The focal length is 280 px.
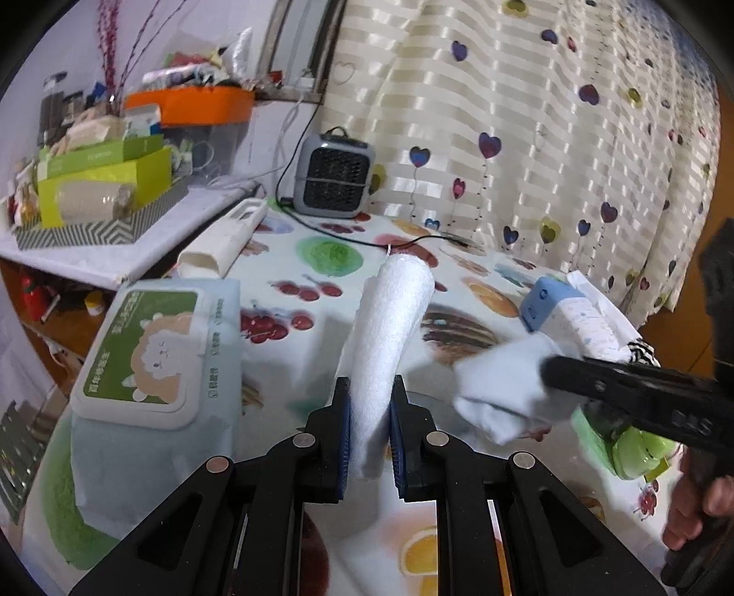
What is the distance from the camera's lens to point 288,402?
17.2 cm

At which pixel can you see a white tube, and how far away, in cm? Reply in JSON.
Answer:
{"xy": [225, 239], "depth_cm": 24.5}

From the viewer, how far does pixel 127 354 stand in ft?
0.296

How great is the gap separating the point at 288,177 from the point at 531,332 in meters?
0.578

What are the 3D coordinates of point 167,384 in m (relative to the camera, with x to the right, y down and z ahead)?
(-0.079, 0.029, 0.090)

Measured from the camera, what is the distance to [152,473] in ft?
0.229

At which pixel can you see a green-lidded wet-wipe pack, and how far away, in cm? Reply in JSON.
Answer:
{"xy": [142, 353], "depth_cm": 9.5}

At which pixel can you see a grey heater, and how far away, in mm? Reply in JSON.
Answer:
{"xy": [335, 179], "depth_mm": 396}

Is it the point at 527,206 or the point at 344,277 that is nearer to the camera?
the point at 344,277

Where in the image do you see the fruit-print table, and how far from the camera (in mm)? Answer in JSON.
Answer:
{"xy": [321, 321], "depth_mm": 240}

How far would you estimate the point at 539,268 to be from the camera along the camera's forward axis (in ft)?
1.739

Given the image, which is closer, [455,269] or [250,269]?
[250,269]

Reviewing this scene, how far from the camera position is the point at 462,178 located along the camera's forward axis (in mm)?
567

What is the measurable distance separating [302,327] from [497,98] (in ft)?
2.120

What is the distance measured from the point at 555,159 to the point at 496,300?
49.3cm

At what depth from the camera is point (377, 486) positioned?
14.0 centimetres

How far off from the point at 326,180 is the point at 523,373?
373 mm

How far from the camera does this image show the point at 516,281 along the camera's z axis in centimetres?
43.4

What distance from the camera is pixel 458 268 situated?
0.402m

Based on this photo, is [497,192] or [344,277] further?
[497,192]

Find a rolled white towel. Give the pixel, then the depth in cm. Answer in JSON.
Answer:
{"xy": [390, 330], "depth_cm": 11.2}

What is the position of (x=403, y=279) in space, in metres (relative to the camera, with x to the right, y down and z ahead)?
(0.016, -0.014, 0.122)
